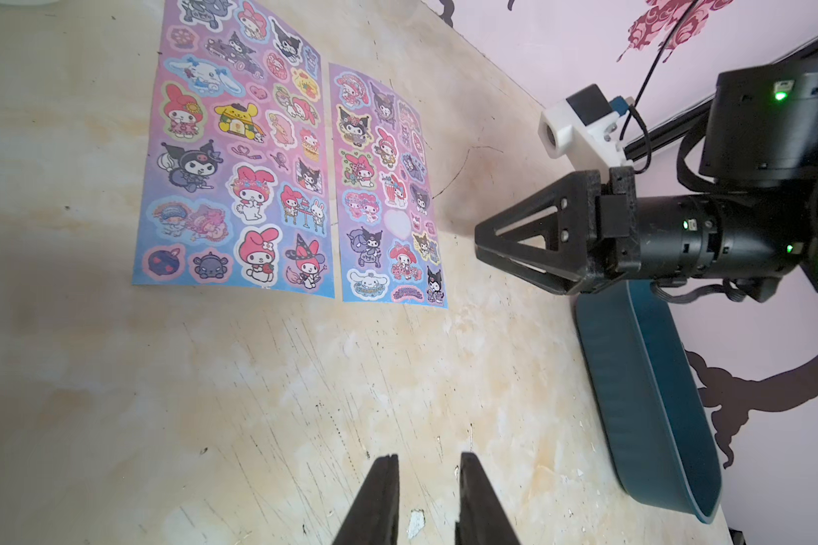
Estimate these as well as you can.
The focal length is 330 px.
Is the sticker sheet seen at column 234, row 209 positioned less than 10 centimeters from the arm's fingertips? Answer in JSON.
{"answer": false}
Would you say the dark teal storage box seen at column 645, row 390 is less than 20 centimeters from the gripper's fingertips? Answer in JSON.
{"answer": false}
